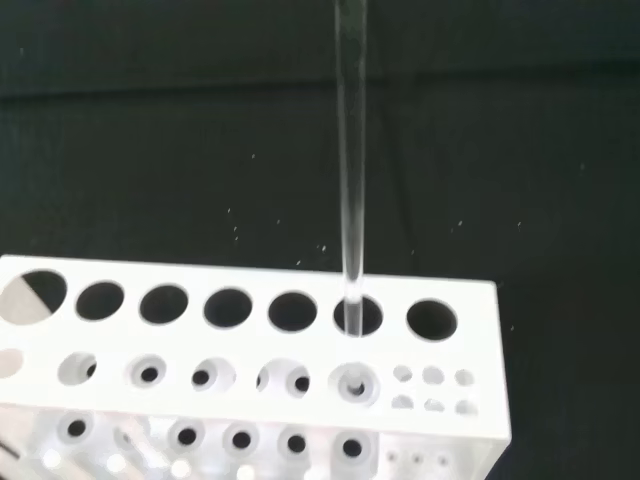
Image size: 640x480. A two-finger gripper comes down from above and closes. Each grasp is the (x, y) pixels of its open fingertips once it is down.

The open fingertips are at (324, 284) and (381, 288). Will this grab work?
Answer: Yes

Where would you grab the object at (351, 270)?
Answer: [[320, 281], [386, 283]]

